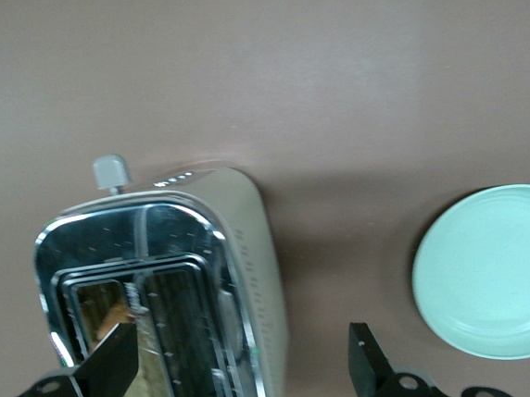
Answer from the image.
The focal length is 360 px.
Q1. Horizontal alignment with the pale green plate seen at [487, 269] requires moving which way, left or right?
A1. I'm going with right.

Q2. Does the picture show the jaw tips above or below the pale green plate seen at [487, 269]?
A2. In the picture, the jaw tips are below the pale green plate seen at [487, 269].

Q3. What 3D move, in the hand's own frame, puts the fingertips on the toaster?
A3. 5.5 centimeters to the left, 1.4 centimeters up and 7.8 centimeters forward from the fingertips.

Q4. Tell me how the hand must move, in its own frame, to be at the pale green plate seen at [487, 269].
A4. Using the gripper's own axes, the move from the fingertips to the pale green plate seen at [487, 269] is 25.7 centimeters to the right, 4.2 centimeters down and 23.1 centimeters forward.

